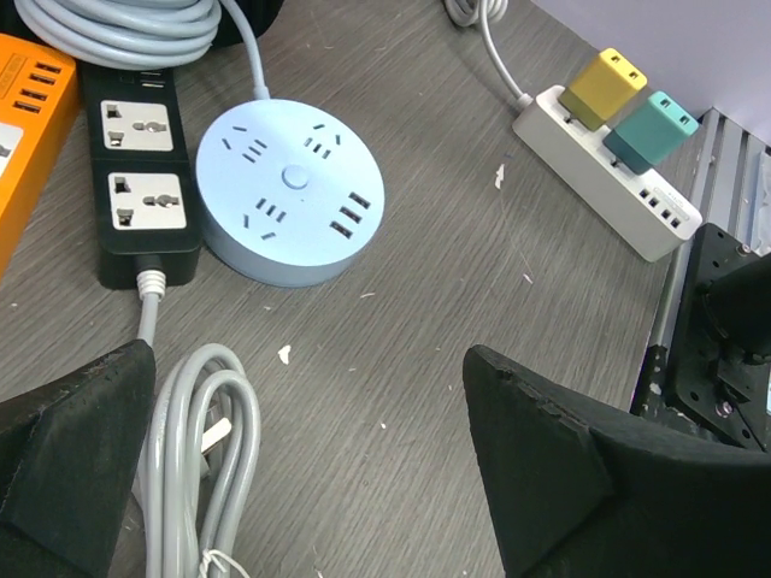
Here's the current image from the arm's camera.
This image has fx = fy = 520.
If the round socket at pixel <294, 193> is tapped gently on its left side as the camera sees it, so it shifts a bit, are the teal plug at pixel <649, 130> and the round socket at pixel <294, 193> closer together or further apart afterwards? closer together
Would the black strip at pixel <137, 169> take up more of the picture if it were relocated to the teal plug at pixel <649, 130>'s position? no
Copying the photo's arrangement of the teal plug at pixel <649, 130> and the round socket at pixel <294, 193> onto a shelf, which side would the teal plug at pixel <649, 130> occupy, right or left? right
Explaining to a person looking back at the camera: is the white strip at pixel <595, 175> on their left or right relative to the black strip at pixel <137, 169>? left
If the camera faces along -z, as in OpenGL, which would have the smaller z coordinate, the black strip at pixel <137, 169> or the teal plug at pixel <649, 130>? the teal plug
